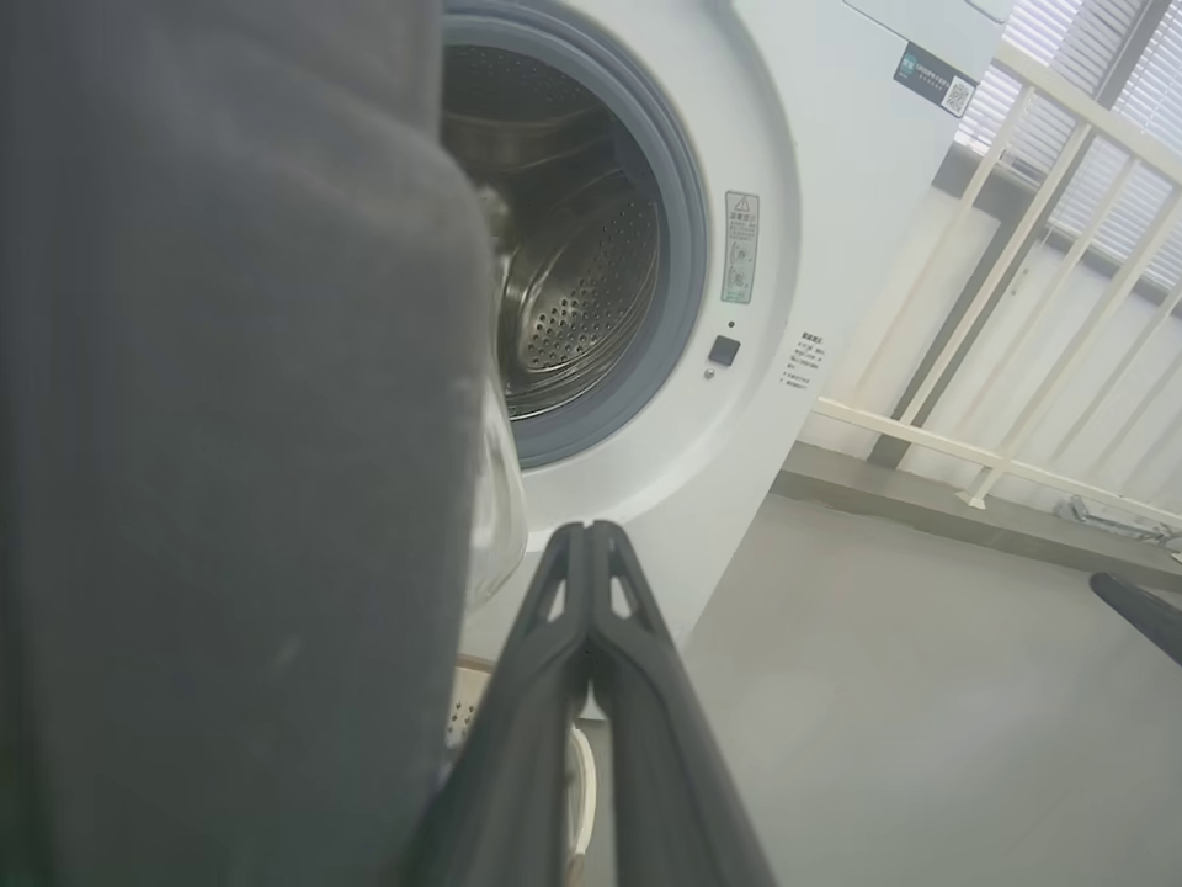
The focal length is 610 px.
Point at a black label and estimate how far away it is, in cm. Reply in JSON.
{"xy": [936, 80], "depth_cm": 36.9}
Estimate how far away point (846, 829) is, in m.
0.618
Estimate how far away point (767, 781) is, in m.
0.641
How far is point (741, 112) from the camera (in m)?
0.389
